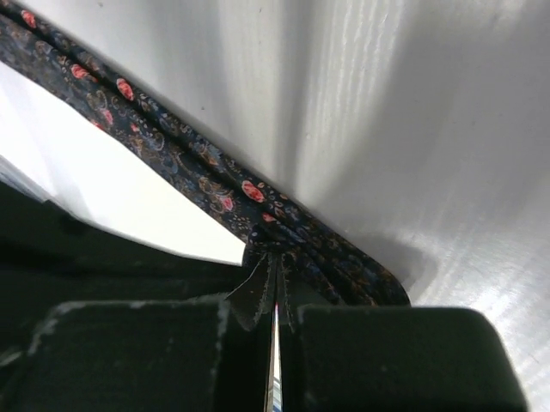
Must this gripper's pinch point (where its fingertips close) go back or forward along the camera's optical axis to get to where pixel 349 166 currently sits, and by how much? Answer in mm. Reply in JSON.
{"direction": "back", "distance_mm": 33}

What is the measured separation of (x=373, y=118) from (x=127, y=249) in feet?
0.288

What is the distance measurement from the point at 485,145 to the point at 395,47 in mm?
34

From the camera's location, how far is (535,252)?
9.4 cm

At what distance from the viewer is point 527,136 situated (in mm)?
79

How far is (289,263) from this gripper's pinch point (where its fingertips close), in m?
0.033

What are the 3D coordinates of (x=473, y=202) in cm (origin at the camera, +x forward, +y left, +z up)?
(9.7, -5.6, 0.2)

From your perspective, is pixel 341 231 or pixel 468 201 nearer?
pixel 468 201

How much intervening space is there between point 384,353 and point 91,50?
20.2cm

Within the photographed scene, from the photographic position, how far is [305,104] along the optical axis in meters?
0.113

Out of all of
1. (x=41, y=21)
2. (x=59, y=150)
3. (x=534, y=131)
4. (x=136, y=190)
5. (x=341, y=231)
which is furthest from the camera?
(x=59, y=150)

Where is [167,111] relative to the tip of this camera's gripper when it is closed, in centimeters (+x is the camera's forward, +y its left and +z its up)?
(0.7, 5.1, 6.3)

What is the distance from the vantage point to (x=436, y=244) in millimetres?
113

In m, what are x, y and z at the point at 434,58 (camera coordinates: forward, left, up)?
(0.082, -0.038, 0.037)

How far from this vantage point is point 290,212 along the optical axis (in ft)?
0.464

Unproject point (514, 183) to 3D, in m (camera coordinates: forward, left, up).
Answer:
(0.087, -0.061, 0.007)

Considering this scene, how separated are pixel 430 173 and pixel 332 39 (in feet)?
0.159

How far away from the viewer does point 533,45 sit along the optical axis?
0.228 ft

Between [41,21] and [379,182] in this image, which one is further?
[41,21]

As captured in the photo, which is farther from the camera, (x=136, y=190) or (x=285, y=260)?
(x=136, y=190)

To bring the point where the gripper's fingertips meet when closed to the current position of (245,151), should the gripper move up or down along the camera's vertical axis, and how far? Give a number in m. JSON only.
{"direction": "up", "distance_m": 0.042}

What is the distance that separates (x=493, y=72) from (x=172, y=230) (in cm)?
20.7

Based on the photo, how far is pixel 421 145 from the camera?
9.6 centimetres

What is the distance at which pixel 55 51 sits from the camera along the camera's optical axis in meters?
0.180

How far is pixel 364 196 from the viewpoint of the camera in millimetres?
120

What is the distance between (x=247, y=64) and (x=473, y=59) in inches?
2.80

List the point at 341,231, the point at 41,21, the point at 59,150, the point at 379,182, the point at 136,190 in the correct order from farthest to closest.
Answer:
the point at 59,150
the point at 136,190
the point at 41,21
the point at 341,231
the point at 379,182
